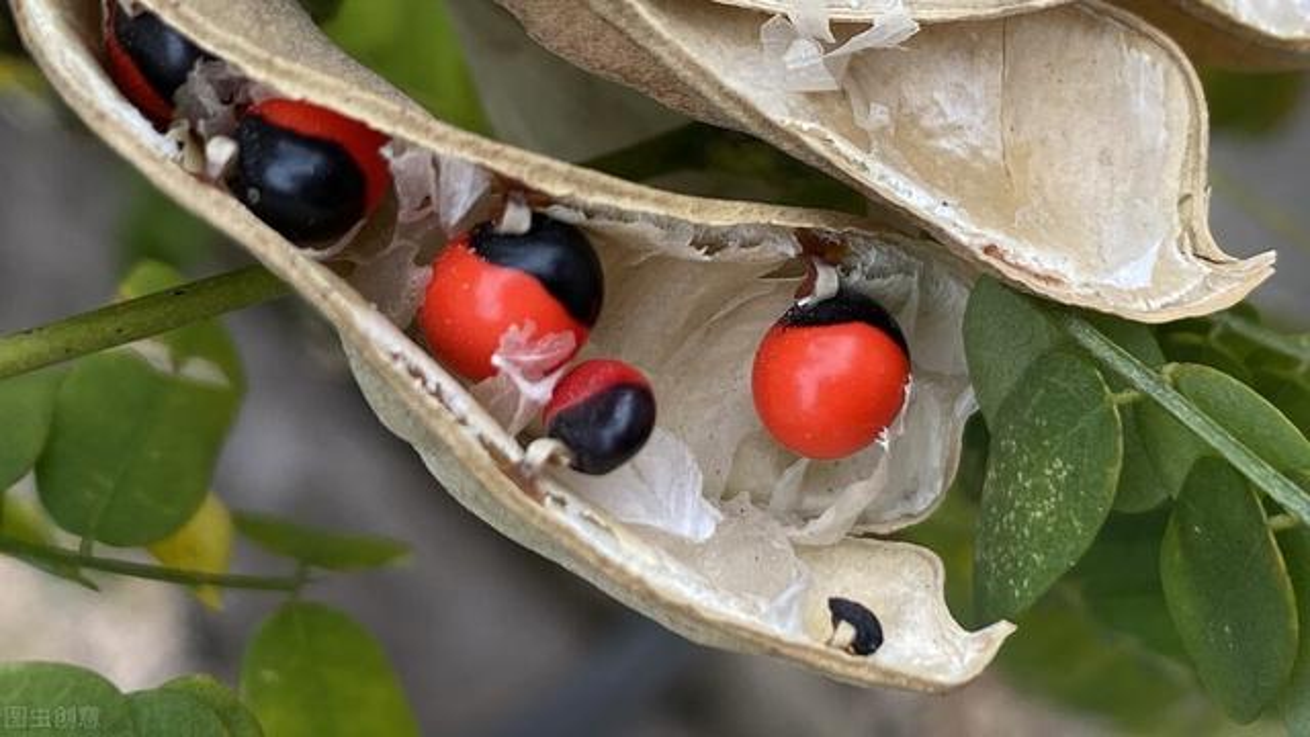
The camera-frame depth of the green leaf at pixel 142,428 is 13 centimetres.
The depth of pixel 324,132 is 10 centimetres.
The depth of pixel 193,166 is 10 centimetres.
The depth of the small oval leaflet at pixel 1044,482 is 10 centimetres.
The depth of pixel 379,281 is 10 centimetres.
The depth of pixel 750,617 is 10 centimetres.
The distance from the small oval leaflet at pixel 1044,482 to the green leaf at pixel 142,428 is 4 centimetres.
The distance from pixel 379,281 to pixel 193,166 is 1 centimetre.
